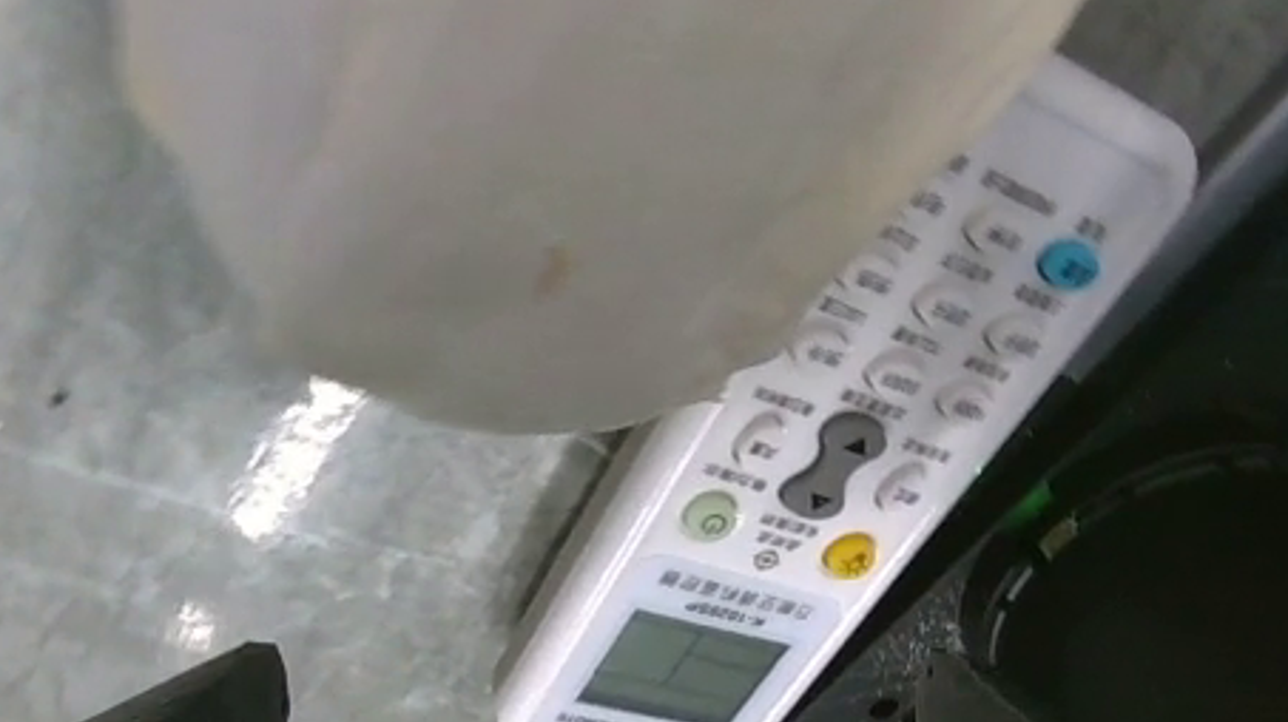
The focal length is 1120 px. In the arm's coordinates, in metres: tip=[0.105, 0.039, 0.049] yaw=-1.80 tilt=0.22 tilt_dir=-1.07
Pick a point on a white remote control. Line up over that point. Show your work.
White remote control: at (752, 521)
Where the gripper would land: (576, 539)
Gap right in the image ≈ 0.026 m
Gap up in the image ≈ 0.003 m
Image right, in the arm's axes = (cos(yaw), sin(yaw)) = (cos(-1.80), sin(-1.80)) = (-0.227, -0.974)
Image up, in the arm's axes = (-sin(yaw), cos(yaw)) = (0.974, -0.227)
Move = gap right · image right + gap up · image up = 0.026 · (-0.227, -0.974) + 0.003 · (0.974, -0.227) = (-0.003, -0.026) m
New position = tip + move = (0.105, 0.039) + (-0.003, -0.026) = (0.102, 0.013) m
Length of the move = √((-0.003)² + (-0.026)²) = 0.026 m
Lined up already (within 0.02 m)? 0.026 ≥ 0.02, so no
